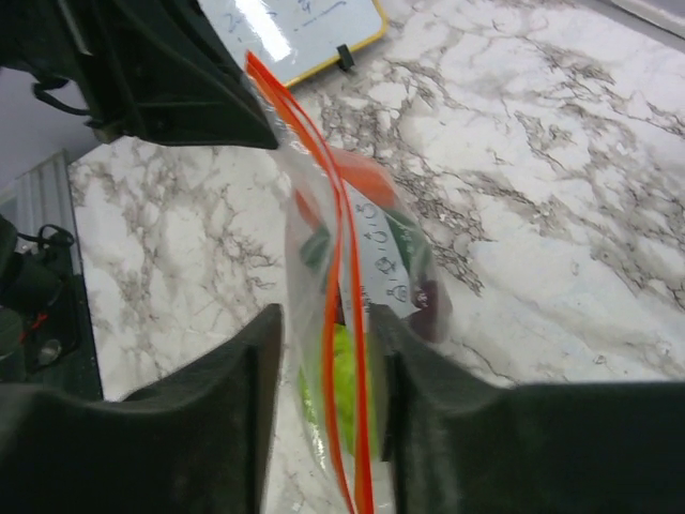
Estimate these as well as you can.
How far away does pixel (214, 394) sit from the point where this was shot? (Unit: inches) Leave out the unit. 2.9
How far away from the viewer does pixel (253, 447) sit? (Unit: inches) Leave out the unit. 3.9
Find the distance between pixel (26, 238) and the camera. (Unit: inches) Leave out the unit. 19.7
Work out whether pixel (88, 133) or pixel (566, 352) is the more distant one. pixel (88, 133)
